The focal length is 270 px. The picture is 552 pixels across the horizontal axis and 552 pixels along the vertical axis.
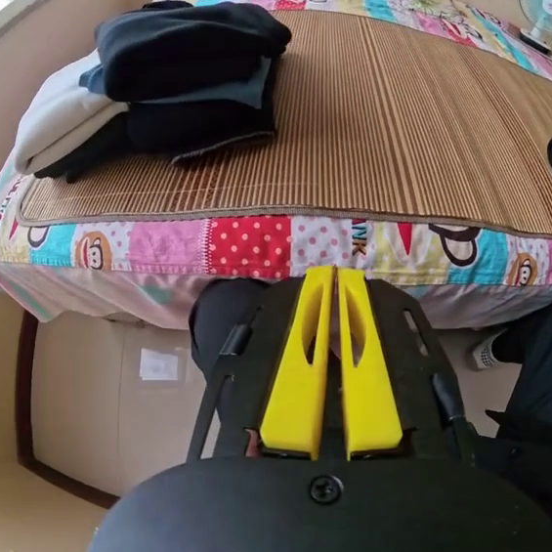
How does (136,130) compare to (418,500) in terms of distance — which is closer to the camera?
(418,500)

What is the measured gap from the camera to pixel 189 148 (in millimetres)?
381

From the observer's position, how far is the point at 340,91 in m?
0.45

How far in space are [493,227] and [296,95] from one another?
0.42 m

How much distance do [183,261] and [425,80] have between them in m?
0.64

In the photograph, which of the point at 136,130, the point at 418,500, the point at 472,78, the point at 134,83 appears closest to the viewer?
the point at 418,500

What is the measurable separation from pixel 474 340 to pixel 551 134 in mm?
763

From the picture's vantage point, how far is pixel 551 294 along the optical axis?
355 millimetres

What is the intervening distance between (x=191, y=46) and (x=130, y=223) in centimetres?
24.6

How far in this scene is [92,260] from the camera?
14.65 inches

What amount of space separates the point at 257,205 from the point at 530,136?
66.4 centimetres

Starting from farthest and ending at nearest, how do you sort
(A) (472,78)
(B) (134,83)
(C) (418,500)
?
(A) (472,78) > (B) (134,83) > (C) (418,500)

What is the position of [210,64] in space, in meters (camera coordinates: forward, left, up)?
(0.287, 0.096, 0.261)

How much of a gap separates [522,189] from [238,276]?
1.721 feet

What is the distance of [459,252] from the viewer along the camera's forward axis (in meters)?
0.33

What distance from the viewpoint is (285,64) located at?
1.631 ft

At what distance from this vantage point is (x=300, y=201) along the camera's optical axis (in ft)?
1.16

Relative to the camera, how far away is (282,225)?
1.153ft

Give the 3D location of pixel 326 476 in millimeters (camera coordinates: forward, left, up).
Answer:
(48, -8, -42)

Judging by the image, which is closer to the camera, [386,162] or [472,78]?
[386,162]

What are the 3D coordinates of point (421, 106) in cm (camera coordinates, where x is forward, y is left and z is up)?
(43.8, -27.7, 34.9)

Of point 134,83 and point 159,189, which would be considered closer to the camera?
point 134,83

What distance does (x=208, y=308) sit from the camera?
35.8 cm
